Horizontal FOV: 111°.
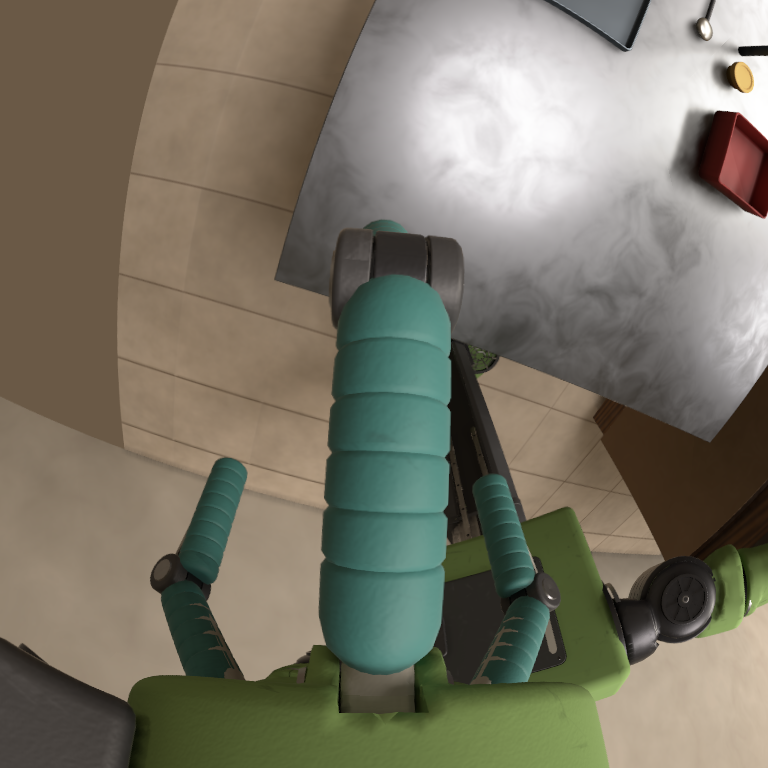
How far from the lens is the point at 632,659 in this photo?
28.1cm

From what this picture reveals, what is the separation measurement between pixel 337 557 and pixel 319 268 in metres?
0.450

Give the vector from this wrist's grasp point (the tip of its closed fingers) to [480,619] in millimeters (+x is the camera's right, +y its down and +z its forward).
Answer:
(109, 241, 236)

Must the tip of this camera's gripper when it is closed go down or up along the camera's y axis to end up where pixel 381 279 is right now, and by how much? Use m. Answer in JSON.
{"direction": "up", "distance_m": 0.023}

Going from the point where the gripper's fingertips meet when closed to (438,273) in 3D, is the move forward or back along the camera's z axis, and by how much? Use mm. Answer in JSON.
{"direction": "back", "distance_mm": 85}

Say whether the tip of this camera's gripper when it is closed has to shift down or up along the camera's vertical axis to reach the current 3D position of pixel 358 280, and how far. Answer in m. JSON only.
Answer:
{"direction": "up", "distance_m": 0.024}

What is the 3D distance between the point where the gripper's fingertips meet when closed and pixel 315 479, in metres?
1.850

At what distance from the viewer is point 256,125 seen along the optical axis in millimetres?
1016

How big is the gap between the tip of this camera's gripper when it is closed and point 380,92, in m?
0.380

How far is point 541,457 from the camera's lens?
184.6 centimetres

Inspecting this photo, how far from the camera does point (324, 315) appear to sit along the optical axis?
1.405 metres

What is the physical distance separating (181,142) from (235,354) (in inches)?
32.58

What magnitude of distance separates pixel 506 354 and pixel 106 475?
1.964m

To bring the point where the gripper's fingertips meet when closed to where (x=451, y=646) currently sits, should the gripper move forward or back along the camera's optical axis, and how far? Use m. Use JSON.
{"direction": "forward", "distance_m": 0.224}

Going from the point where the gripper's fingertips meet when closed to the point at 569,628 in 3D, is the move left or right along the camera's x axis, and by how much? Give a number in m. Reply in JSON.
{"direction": "right", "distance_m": 0.192}

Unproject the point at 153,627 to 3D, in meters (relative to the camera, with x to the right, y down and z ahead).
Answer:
(-0.914, 0.966, 1.181)

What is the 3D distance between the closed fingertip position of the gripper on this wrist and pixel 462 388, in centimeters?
88.7

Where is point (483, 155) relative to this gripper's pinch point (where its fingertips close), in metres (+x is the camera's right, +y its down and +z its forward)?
(0.116, -0.263, 0.248)

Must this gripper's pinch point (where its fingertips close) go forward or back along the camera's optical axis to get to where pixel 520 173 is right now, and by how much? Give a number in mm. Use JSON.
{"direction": "forward", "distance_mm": 258}

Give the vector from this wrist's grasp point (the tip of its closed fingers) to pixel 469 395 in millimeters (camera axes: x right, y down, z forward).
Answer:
(216, 17, 831)
